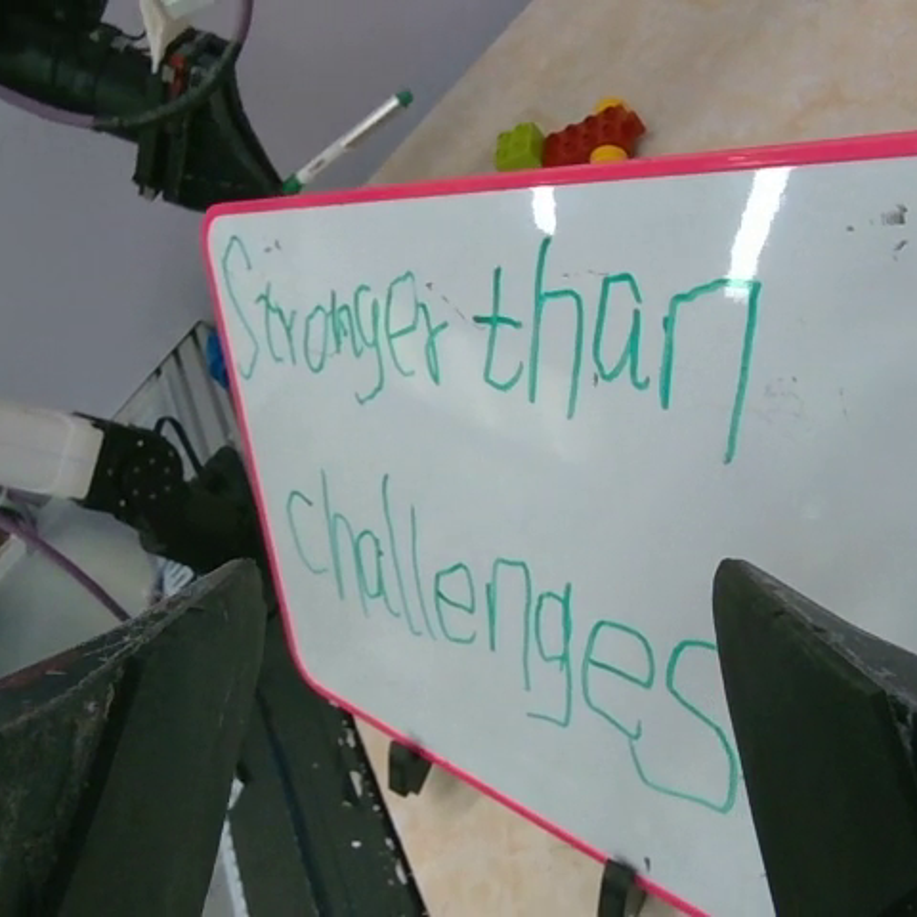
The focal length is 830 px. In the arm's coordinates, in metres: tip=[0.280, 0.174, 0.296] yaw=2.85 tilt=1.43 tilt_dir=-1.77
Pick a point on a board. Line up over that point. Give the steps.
Board: at (604, 377)
Going straight down, the gripper lands at: (856, 793)
Error right in the image ≈ -0.020 m
Error up in the image ≈ 0.113 m
Image right, in the arm's axes = (cos(yaw), sin(yaw)) = (cos(2.85), sin(2.85)) = (-0.958, 0.287)
Image up, in the arm's axes = (-sin(yaw), cos(yaw)) = (-0.287, -0.958)
Move = error right · image right + error up · image up = -0.020 · (-0.958, 0.287) + 0.113 · (-0.287, -0.958) = (-0.013, -0.114) m
New position = tip + move = (0.280, 0.174) + (-0.013, -0.114) = (0.267, 0.060) m
Length of the move = √((-0.013)² + (-0.114)²) = 0.115 m
Lined up already (within 0.02 m)? 0.115 ≥ 0.02, so no
